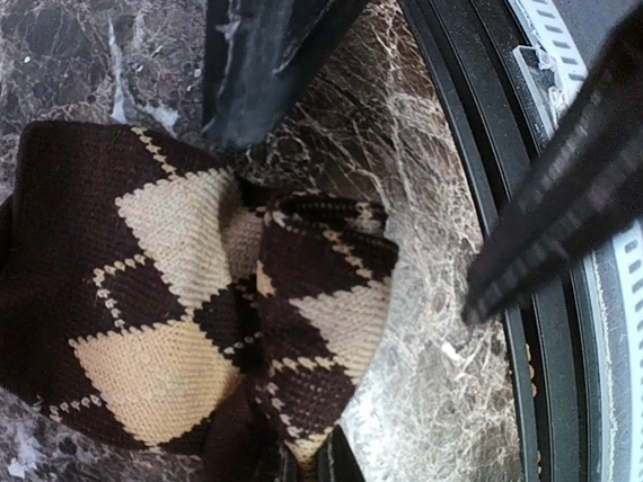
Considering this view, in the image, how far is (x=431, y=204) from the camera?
0.132 meters

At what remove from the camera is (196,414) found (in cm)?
8.7

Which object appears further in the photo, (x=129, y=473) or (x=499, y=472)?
(x=499, y=472)

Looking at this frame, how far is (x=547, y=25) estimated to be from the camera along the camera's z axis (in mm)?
176

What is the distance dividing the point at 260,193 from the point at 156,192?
0.028m

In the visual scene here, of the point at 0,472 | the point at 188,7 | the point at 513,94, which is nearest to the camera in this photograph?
the point at 0,472

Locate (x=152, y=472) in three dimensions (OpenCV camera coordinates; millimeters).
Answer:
(-48, 69, 92)

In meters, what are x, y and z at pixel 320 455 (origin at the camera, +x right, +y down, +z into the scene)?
(0.000, 0.045, 0.073)

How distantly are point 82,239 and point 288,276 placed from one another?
0.052 m

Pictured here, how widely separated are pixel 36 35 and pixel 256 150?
0.315 feet

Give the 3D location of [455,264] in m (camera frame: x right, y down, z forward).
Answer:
(0.047, 0.008, 0.132)

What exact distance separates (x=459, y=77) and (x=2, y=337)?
7.28 inches

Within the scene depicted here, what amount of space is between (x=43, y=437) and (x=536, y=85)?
24.3cm

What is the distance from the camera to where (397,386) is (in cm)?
11.8

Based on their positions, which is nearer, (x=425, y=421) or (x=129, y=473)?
(x=129, y=473)

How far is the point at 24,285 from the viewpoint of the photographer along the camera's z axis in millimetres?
78

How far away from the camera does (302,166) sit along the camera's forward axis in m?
0.120

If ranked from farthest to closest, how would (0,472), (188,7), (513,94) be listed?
(513,94)
(188,7)
(0,472)

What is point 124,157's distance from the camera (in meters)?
0.084

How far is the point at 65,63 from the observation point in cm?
10.2

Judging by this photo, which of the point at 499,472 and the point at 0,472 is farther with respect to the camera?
the point at 499,472

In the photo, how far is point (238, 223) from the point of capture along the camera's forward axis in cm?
9.6

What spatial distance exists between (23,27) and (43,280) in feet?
0.329
